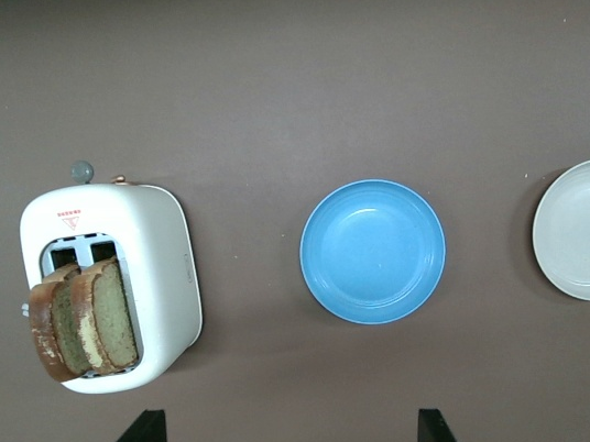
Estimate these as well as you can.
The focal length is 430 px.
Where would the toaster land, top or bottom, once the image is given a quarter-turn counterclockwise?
bottom

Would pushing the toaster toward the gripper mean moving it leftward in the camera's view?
no

